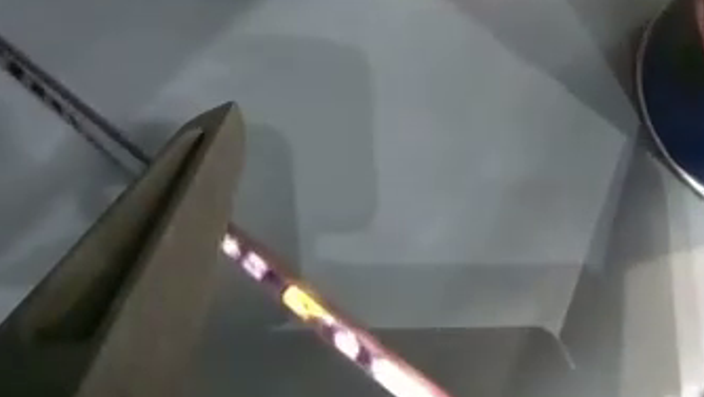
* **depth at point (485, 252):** 0.158 meters
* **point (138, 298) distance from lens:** 0.089 meters
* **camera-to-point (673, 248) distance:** 0.155 meters
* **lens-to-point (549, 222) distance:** 0.159 meters
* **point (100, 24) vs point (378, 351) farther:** point (100, 24)
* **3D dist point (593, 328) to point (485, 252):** 0.029 meters
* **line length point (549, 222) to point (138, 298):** 0.100 meters
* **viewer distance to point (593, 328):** 0.151 meters
